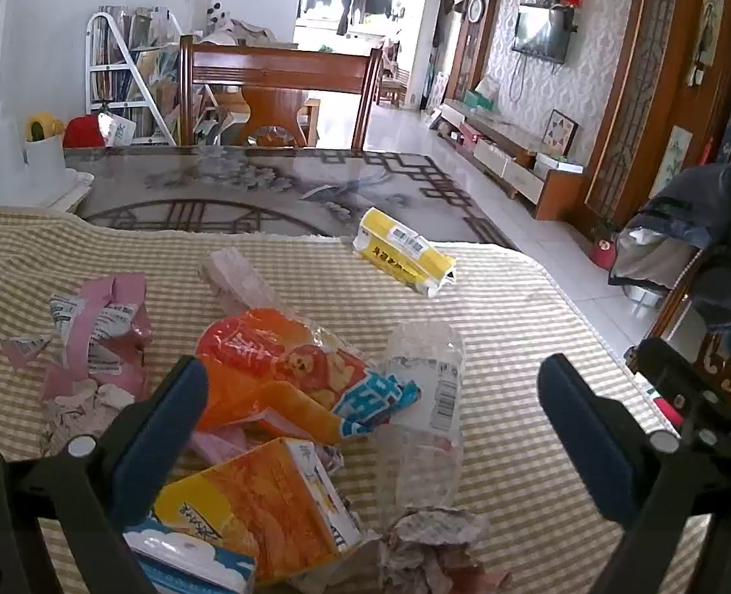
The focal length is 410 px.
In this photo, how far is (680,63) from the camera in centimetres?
149.3

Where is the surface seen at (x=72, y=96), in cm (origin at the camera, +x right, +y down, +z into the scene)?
(-78.8, -49.6, 77.2)

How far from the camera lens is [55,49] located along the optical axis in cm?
60.8

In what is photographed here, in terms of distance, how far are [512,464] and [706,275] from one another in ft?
1.954

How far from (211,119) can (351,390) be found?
1.741 meters

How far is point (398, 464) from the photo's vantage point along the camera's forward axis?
8.78 inches

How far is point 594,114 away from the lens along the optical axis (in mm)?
2299

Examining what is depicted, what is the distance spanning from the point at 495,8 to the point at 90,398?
4.413 meters

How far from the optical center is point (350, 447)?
271 millimetres

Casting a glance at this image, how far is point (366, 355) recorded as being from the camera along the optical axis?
347 millimetres

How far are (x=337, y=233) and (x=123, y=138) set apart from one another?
2.694ft

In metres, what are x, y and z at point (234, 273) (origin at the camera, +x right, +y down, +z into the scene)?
(-0.105, -0.017, 0.315)

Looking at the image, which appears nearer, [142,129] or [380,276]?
[380,276]

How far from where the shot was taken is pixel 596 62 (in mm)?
2176

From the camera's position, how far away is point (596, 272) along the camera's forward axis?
6.892 ft

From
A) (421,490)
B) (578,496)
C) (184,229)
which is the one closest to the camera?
(421,490)

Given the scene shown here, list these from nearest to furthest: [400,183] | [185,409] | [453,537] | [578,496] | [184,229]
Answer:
[185,409] → [453,537] → [578,496] → [184,229] → [400,183]

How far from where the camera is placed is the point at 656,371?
0.134 m

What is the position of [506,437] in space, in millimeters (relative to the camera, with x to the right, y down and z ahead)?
(109, 113, 294)

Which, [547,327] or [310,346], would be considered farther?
[547,327]

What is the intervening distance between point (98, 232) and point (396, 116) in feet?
14.326

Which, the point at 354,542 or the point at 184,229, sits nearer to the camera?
the point at 354,542

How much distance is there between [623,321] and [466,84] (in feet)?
10.273
